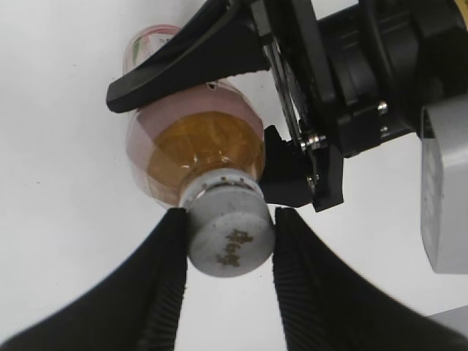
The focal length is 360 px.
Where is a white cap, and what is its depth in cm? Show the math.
Pixel: (231, 229)
Edge pixels: (219, 170), (236, 276)
Apparent size = √((236 − 219)² + (276 − 170)²) = 107 px
Physical size ≈ 3.6 cm
Distance = focal length × physical size / apparent size = 360 × 3.6 / 107 = 12.1 cm
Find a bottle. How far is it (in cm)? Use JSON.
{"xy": [195, 151], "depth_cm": 13.9}
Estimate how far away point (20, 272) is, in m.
0.35
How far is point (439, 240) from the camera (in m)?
0.12
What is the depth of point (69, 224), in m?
0.34
